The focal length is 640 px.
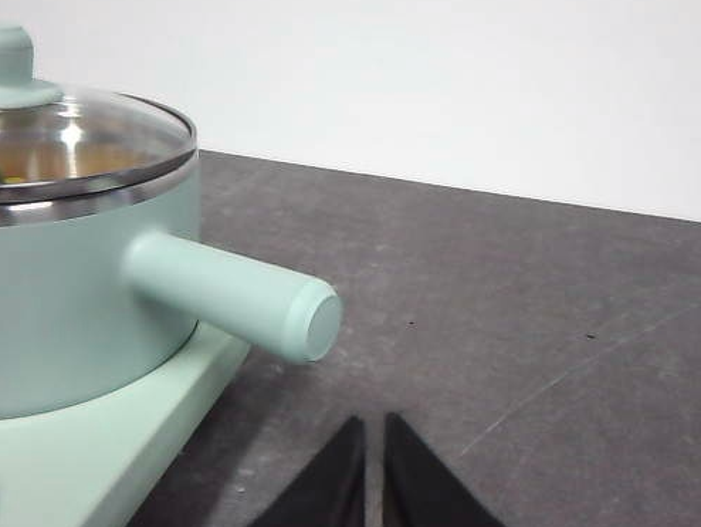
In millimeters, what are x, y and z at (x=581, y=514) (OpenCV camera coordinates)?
(109, 119, 298)

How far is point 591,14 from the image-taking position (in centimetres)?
64.1

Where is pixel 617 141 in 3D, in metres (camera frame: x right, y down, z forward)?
(0.286, -0.130, 0.682)

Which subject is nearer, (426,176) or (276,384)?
(276,384)

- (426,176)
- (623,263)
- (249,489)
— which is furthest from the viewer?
(426,176)

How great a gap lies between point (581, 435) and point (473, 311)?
139 mm

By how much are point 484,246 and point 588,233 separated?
0.417 ft

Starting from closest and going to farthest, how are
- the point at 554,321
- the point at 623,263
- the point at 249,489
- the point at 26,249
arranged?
the point at 26,249 < the point at 249,489 < the point at 554,321 < the point at 623,263

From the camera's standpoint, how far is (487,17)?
2.177ft

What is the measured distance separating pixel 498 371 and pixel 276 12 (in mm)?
491

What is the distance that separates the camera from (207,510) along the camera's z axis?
0.286m

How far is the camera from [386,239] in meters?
0.583

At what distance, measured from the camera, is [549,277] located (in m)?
0.535

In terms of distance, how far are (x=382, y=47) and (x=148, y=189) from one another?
0.504m

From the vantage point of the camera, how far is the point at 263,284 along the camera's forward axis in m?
0.228

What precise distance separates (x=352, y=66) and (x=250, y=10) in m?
0.126

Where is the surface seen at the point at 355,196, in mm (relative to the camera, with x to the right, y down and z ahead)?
(5, -71, 681)

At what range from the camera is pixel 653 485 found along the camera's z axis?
1.048ft

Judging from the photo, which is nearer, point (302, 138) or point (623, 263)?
point (623, 263)

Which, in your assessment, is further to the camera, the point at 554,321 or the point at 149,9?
the point at 149,9

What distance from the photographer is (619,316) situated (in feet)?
1.581

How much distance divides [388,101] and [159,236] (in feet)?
1.666

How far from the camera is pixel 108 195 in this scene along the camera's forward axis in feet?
0.780
